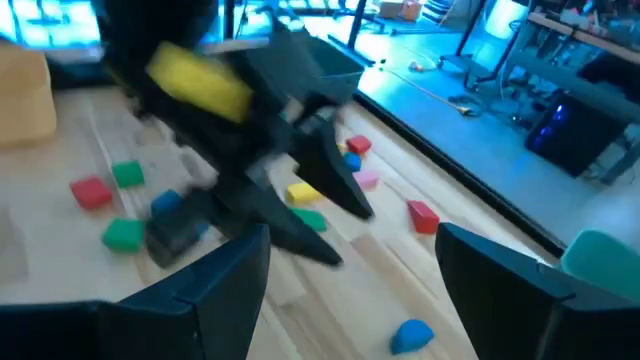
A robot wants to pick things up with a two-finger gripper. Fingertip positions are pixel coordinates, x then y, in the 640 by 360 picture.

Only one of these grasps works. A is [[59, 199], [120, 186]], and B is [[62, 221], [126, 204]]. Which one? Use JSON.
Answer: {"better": "A", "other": "slips"}

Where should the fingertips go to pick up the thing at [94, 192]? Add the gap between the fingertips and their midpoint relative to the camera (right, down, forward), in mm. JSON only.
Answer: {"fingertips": [[66, 199], [118, 191]], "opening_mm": 53, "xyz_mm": [-280, 18, 390]}

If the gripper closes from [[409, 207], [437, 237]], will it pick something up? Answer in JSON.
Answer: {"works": false, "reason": "slips"}

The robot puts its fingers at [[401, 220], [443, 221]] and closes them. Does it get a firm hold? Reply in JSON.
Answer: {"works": true}

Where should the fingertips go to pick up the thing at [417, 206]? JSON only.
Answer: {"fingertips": [[399, 215], [445, 222]]}

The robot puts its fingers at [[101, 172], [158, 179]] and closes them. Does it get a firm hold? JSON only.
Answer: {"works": true}

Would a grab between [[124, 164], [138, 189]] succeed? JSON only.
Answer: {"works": true}

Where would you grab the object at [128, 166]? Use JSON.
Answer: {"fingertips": [[109, 182], [146, 171]]}

